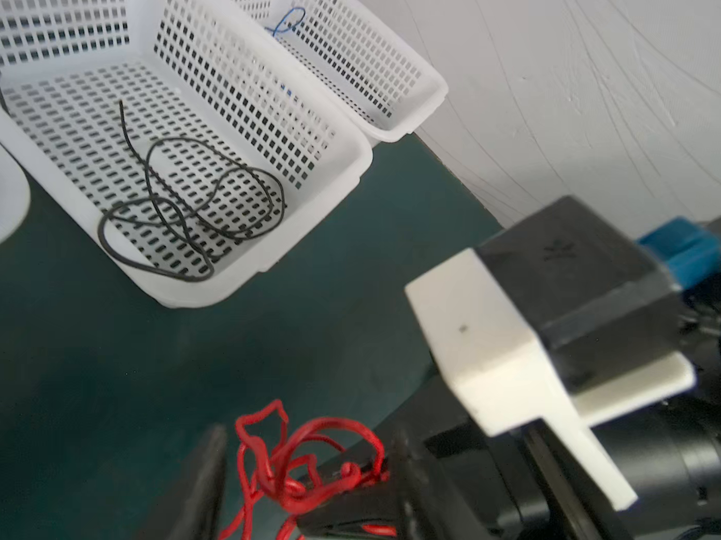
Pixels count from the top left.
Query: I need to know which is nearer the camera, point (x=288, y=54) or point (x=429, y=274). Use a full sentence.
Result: From the camera's viewpoint, the closer of point (x=288, y=54) and point (x=429, y=274) is point (x=429, y=274).
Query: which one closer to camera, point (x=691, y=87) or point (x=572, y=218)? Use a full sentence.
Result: Point (x=691, y=87) and point (x=572, y=218) differ in depth, and the closer of them is point (x=572, y=218).
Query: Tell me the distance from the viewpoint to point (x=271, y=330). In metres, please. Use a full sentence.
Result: Point (x=271, y=330) lies at roughly 0.317m from the camera.
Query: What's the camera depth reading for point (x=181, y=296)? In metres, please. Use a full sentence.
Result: In camera coordinates, point (x=181, y=296) has a depth of 0.183m.
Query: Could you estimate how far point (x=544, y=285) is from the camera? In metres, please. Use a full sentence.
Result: Point (x=544, y=285) appears at a camera distance of 0.082m.
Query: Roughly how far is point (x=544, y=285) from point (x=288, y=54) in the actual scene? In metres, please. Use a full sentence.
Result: The distance of point (x=544, y=285) from point (x=288, y=54) is about 0.373m.
